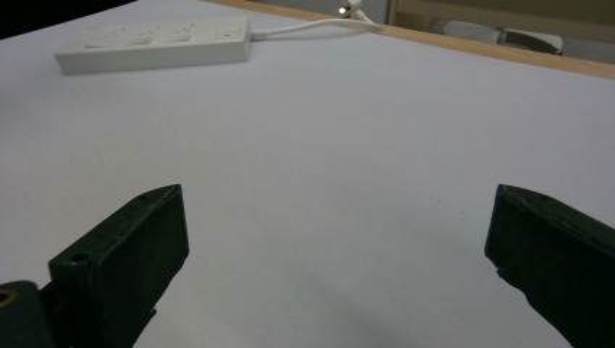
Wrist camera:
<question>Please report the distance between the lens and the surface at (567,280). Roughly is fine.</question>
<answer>I'd estimate 3 in.</answer>
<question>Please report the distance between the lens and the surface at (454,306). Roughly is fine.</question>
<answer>I'd estimate 6 in.</answer>
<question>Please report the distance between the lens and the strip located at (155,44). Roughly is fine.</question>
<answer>I'd estimate 14 in.</answer>
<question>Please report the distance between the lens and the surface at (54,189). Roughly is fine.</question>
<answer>I'd estimate 9 in.</answer>
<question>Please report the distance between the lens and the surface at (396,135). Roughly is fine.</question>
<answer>I'd estimate 10 in.</answer>
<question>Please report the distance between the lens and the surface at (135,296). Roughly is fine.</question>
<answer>I'd estimate 3 in.</answer>
